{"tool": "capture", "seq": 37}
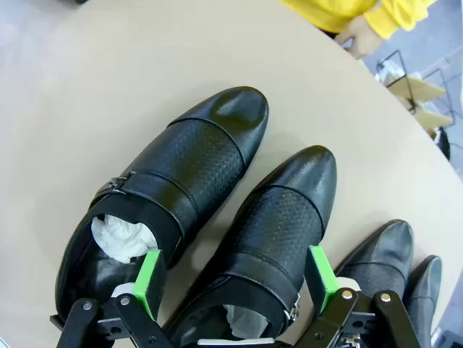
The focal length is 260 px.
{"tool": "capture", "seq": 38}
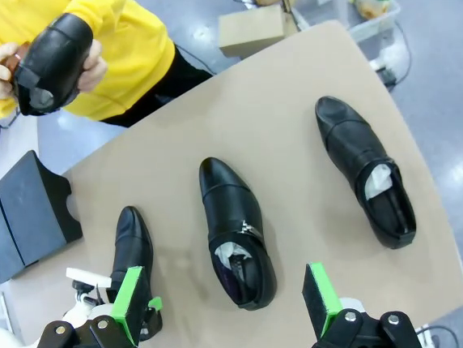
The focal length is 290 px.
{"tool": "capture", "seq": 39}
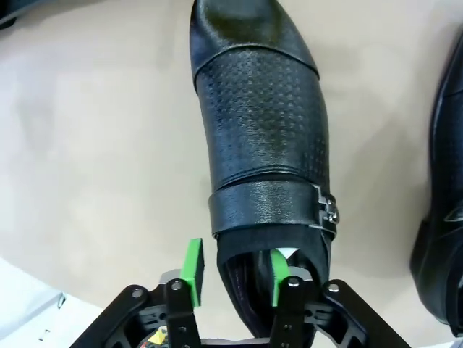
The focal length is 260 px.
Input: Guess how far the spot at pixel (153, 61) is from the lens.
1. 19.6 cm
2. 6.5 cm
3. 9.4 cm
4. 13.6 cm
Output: 1. 19.6 cm
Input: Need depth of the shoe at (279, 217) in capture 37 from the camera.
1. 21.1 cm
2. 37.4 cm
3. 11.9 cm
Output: 1. 21.1 cm
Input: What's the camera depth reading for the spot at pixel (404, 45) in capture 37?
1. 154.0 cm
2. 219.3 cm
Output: 1. 154.0 cm
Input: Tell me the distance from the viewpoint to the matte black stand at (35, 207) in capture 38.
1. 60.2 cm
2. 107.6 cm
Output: 1. 60.2 cm
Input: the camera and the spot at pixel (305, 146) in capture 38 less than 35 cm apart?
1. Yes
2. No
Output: 2. No
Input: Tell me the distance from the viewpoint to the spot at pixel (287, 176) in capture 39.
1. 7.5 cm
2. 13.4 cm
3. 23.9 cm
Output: 2. 13.4 cm
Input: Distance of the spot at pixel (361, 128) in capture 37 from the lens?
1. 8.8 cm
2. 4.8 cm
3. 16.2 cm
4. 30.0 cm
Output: 4. 30.0 cm
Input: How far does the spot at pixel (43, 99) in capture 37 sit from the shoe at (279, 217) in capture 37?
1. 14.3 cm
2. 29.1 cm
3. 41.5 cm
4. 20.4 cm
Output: 2. 29.1 cm
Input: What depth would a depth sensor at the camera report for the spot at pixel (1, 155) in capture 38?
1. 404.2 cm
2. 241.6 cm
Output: 2. 241.6 cm
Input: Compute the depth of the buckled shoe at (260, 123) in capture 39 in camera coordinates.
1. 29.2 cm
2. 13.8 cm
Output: 2. 13.8 cm
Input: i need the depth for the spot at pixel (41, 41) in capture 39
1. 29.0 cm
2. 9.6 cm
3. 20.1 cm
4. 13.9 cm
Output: 3. 20.1 cm
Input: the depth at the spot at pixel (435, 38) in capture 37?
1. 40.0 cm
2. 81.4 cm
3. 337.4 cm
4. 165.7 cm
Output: 4. 165.7 cm
